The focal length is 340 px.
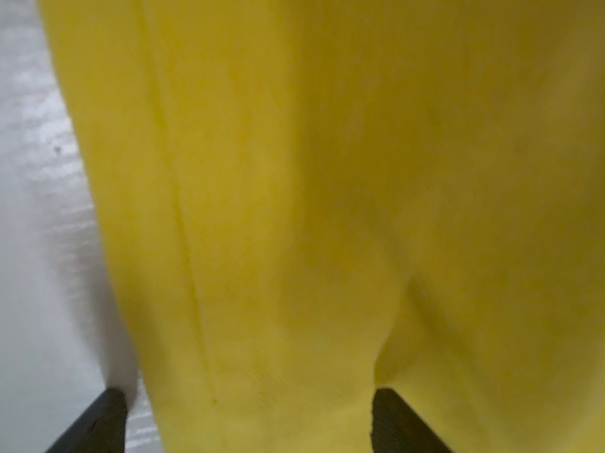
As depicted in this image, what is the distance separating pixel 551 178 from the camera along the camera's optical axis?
3.28 inches

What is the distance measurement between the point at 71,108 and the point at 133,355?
0.06 metres

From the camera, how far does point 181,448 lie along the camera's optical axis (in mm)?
101

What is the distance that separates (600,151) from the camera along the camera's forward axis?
0.273ft

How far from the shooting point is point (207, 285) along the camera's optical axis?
7.4 cm

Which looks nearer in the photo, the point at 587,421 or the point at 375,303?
the point at 375,303

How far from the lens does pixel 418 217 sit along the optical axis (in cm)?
7.9

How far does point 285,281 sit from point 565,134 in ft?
0.21

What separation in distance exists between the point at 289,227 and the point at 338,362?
43 mm

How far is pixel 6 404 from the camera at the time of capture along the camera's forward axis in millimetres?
79

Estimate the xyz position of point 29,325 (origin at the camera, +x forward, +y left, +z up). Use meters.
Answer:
(0.071, 0.065, -0.022)

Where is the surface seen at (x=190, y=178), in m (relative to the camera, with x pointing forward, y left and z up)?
(0.063, 0.022, 0.009)

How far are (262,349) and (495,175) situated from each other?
6.5 centimetres

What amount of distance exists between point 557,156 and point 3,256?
120mm

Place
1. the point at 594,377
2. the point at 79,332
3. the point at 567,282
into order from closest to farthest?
the point at 79,332, the point at 567,282, the point at 594,377

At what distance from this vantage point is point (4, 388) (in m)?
0.08

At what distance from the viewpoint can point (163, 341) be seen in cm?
8.1

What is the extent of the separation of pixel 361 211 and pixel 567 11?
0.05 meters

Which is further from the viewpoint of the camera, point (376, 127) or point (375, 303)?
point (375, 303)

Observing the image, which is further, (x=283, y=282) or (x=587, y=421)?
(x=587, y=421)

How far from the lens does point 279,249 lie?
2.92 inches

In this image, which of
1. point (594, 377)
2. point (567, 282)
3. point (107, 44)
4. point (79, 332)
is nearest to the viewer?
point (107, 44)

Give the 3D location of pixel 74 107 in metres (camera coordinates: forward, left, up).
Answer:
(0.054, 0.041, 0.020)
